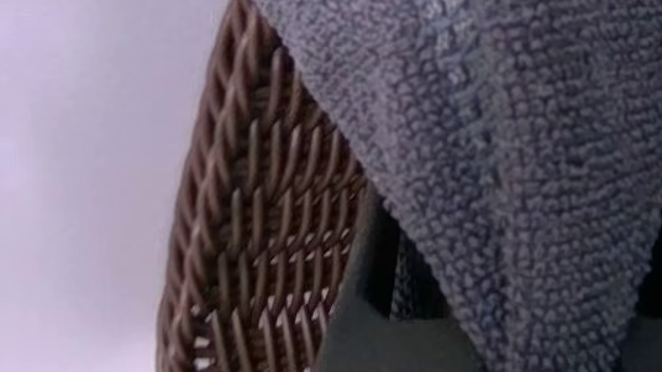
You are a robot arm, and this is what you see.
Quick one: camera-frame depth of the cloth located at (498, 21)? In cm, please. 5.4
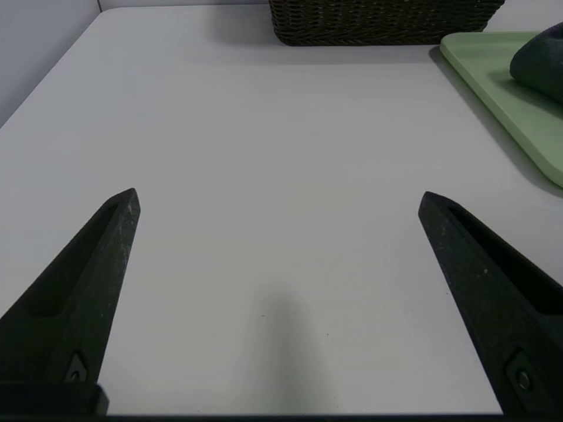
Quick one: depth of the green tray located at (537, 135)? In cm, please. 31.7
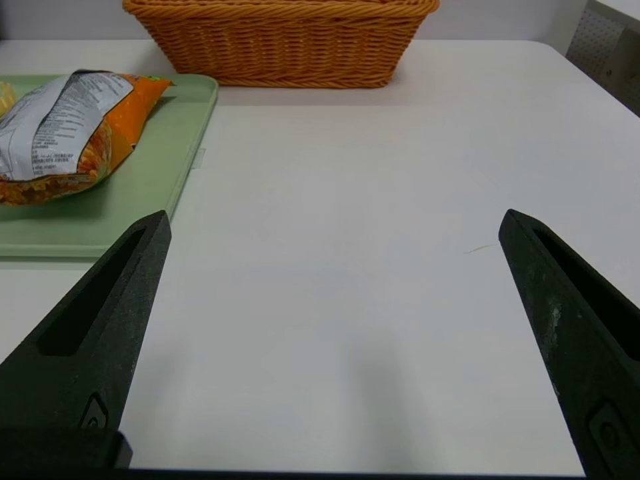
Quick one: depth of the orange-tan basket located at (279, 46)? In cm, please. 41.1
